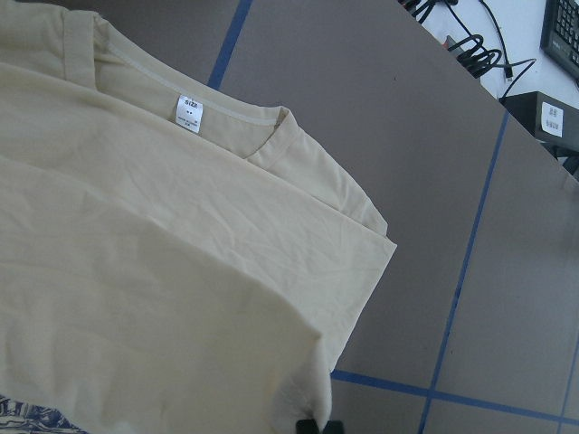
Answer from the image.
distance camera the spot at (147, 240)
Roughly 311 mm from the viewpoint.
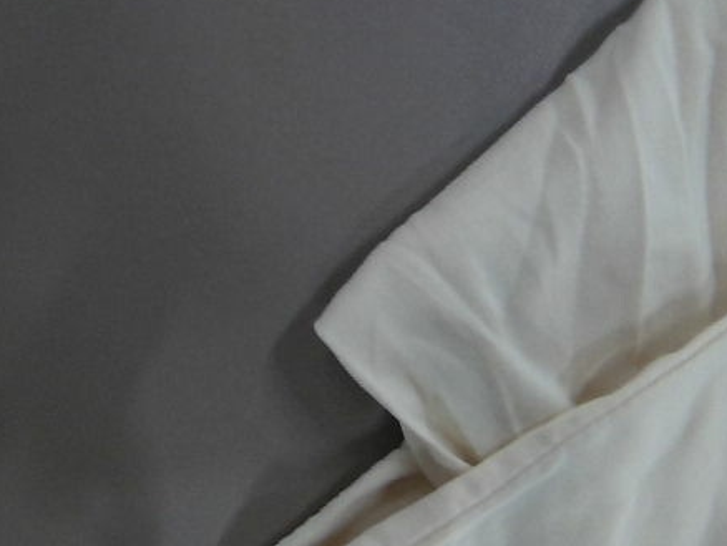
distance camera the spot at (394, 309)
Roughly 162 mm from the viewpoint.
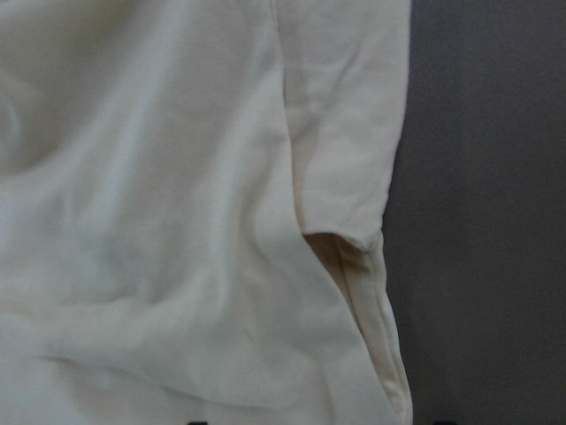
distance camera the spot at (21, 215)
Roughly 172 mm from the viewpoint.
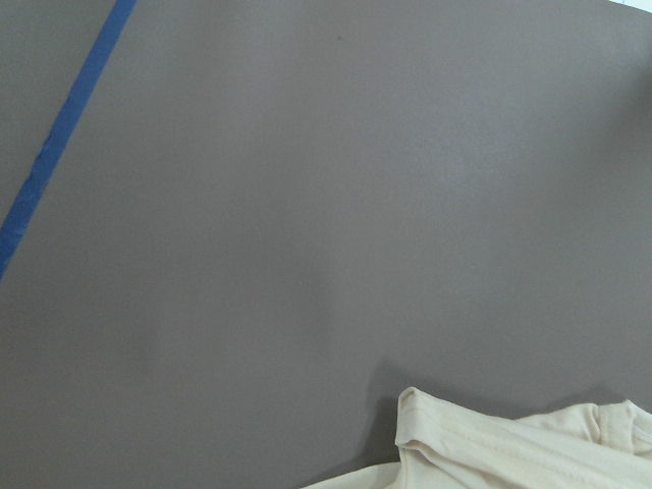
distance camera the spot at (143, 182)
Roughly 238 mm from the viewpoint.
